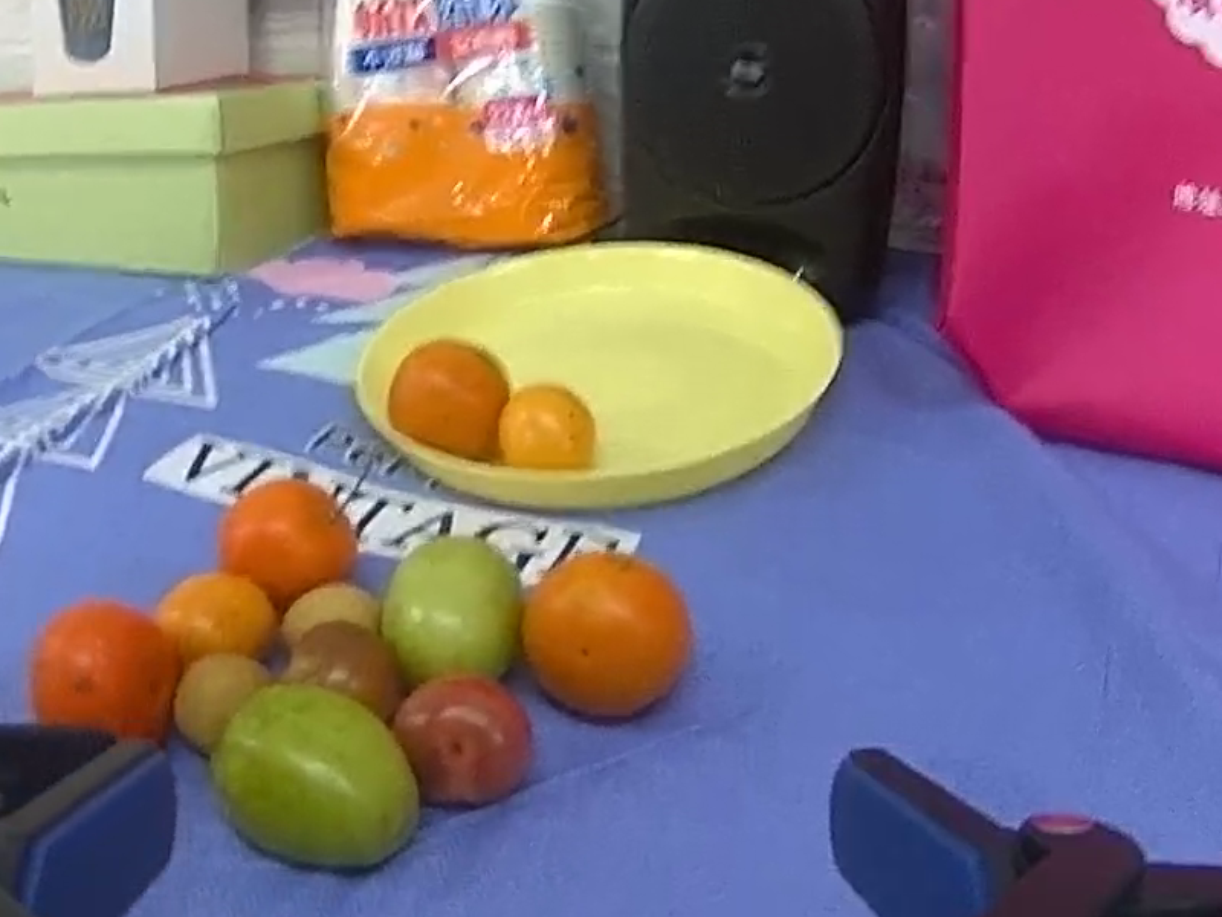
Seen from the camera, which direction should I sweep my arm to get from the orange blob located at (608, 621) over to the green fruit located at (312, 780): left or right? left
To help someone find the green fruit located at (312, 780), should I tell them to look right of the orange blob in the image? no
